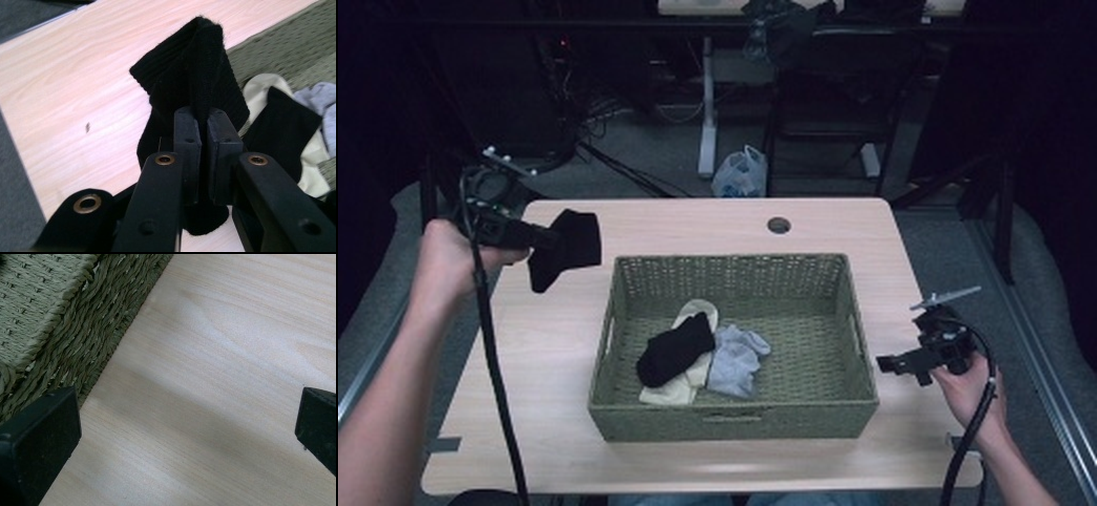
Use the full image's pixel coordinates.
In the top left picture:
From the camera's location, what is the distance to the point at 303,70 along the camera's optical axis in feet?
1.242

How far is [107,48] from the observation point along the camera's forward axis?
0.413 meters

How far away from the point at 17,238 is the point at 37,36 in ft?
2.959

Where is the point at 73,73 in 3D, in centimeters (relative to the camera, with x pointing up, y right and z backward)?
(9.2, -16.4, -40.5)

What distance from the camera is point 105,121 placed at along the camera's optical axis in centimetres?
37.9

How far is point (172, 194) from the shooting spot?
0.061 metres

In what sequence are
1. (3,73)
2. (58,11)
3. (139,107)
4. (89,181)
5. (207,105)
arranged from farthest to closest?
(58,11)
(3,73)
(139,107)
(89,181)
(207,105)

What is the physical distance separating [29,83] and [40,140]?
106 mm

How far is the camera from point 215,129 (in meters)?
0.092

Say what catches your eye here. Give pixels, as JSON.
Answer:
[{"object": "black sock", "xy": [191, 74]}]

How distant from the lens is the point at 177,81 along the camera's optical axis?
0.122 m

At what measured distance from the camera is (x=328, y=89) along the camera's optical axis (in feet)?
1.035

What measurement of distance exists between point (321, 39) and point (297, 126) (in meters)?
0.195

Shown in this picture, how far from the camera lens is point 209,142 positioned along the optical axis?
0.301ft

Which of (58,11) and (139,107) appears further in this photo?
(58,11)

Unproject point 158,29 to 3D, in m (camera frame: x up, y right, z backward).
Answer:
(0.178, -0.018, -0.419)

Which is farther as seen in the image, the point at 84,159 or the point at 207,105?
the point at 84,159

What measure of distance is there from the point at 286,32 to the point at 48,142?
1.291ft
